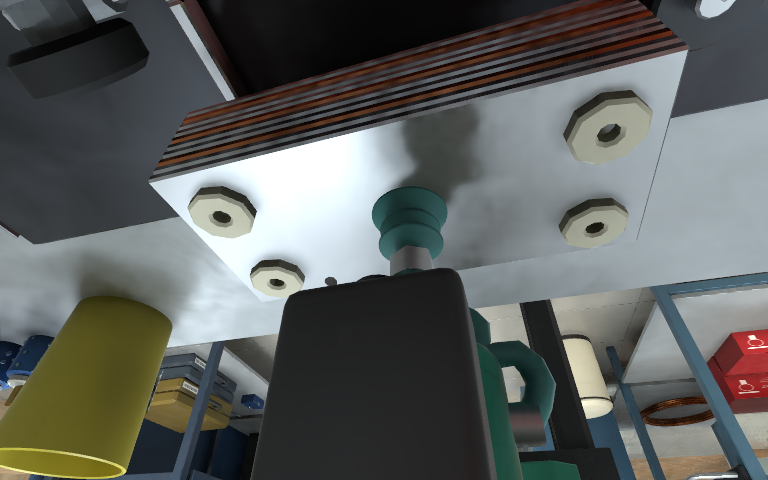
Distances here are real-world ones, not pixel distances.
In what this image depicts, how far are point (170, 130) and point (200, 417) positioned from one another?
1.736 meters

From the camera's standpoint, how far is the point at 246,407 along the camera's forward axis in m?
2.496

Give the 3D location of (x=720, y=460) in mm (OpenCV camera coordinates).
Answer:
(3532, 2315, 4260)

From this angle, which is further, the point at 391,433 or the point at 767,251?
the point at 767,251

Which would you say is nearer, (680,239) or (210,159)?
(210,159)

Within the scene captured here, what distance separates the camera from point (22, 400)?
286 mm

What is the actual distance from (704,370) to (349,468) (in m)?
1.729

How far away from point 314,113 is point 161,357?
33.0 centimetres

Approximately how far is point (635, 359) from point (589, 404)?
0.308 meters

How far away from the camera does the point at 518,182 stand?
12.4 cm

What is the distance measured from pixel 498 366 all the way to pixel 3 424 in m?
0.354

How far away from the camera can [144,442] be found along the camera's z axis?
2.117 metres

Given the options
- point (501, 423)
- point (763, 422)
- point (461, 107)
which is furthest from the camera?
point (763, 422)

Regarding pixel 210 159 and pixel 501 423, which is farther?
pixel 210 159

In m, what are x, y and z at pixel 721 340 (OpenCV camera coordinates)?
(1.487, 0.443, 1.788)

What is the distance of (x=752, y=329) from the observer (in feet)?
5.617

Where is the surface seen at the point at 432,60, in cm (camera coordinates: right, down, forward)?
(1.5, -5.5, 12.4)

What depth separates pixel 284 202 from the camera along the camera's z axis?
13.1 cm

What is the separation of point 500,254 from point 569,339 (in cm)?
232.0

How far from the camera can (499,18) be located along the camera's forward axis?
157 mm

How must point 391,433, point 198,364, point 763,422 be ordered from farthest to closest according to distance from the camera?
point 763,422 > point 198,364 > point 391,433

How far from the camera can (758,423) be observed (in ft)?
10.938

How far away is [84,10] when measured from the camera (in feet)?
0.244
